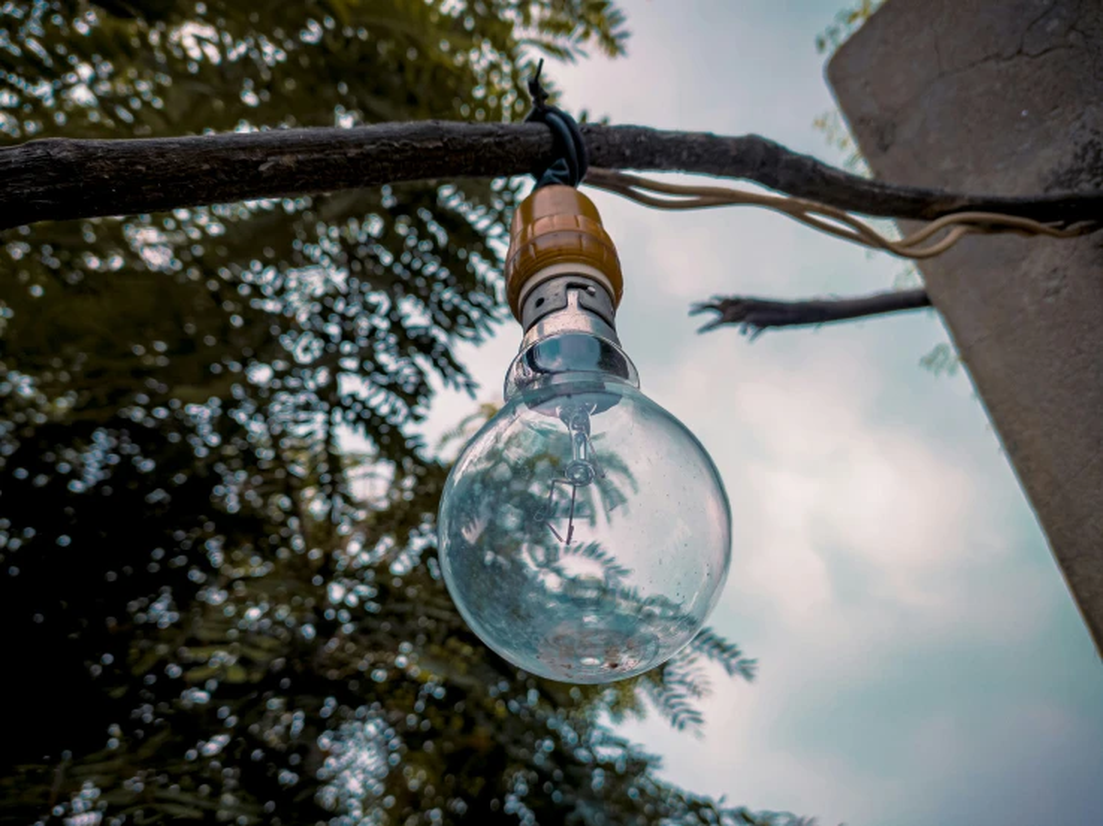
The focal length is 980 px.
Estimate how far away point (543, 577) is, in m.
0.21
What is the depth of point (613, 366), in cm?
23.1
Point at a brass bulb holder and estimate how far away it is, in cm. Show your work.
Location: (559, 245)
Endpoints: (510, 244), (616, 248)
Apparent size = √((616 - 510)² + (248 - 244)²) = 106 px
Actual size ≈ 2.6 cm
Depth = focal length × actual size / apparent size = 980 × 2.6 / 106 = 24.0 cm
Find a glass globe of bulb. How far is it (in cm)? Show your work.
Location: (585, 519)
Endpoints: (564, 333), (600, 680)
Apparent size = √((600 - 564)² + (680 - 333)²) = 349 px
Actual size ≈ 7.7 cm
Depth = focal length × actual size / apparent size = 980 × 7.7 / 349 = 21.6 cm
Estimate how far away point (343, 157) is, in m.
0.22
